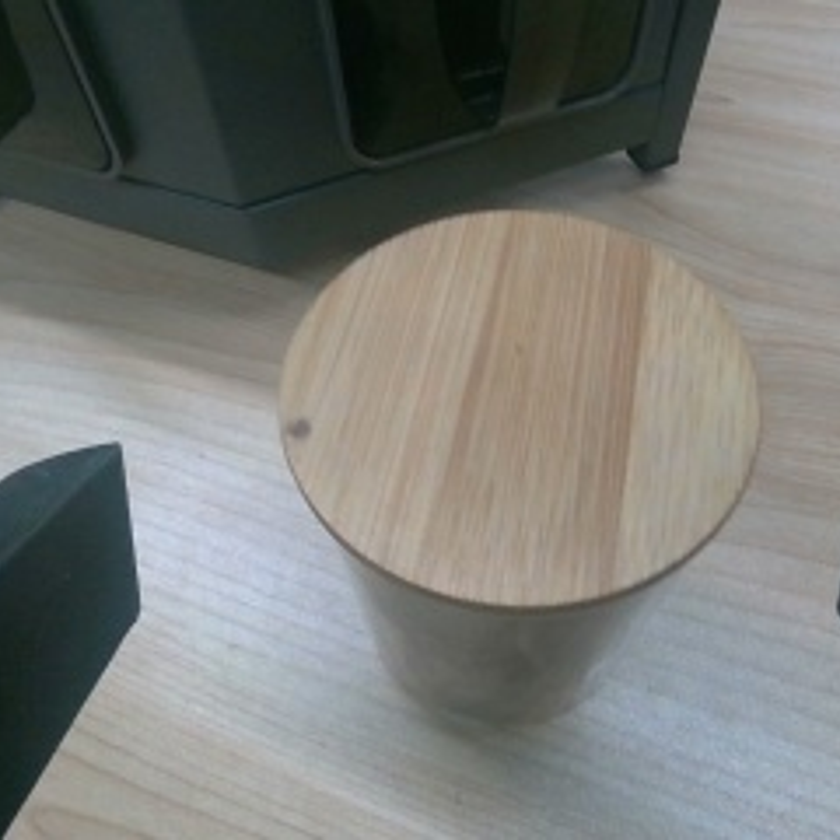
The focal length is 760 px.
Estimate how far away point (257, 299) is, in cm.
21.0
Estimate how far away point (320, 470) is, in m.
0.09
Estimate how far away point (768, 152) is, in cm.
22.7
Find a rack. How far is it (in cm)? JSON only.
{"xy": [204, 124], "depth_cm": 15.6}
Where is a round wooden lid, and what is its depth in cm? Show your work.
Position in the image: (519, 400)
Opposite edges: (281, 409), (757, 409)
Size in pixels = 757 − 281 = 476 px
Real size ≈ 5.9 cm
Distance = focal length × real size ÷ size in pixels = 760 × 5.9 ÷ 476 = 9.4 cm
